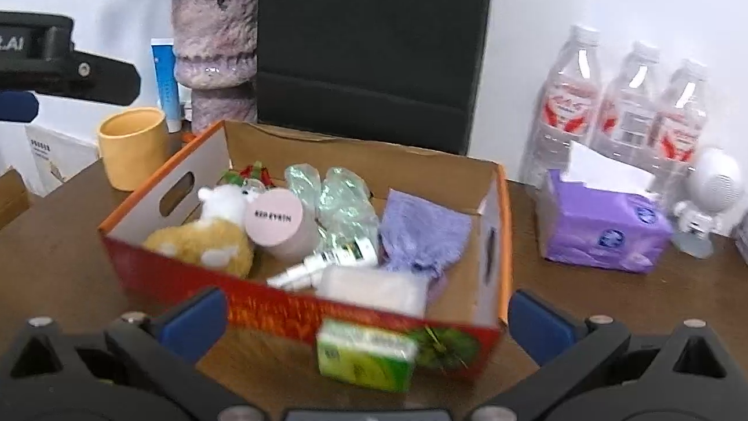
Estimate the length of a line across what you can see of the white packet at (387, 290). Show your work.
Real size ≈ 8.2 cm
Endpoints: (321, 278), (426, 297)
Apparent size = √((426 − 321)² + (297 − 278)²) = 107 px
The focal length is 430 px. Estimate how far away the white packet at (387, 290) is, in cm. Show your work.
Distance = focal length × real size ÷ apparent size = 430 × 8.2 ÷ 107 = 33.0 cm
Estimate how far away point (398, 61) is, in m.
0.422
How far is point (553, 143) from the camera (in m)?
0.469
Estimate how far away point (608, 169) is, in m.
0.420
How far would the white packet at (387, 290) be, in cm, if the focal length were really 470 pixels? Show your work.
Distance = focal length × real size ÷ apparent size = 470 × 8.2 ÷ 107 = 36.0 cm
